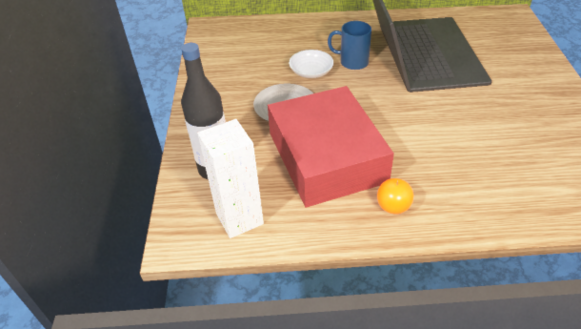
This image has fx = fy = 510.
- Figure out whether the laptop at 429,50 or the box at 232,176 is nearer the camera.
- the box
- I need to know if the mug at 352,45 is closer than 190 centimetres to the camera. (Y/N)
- Y
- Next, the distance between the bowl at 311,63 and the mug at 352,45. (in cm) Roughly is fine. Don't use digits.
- thirteen centimetres
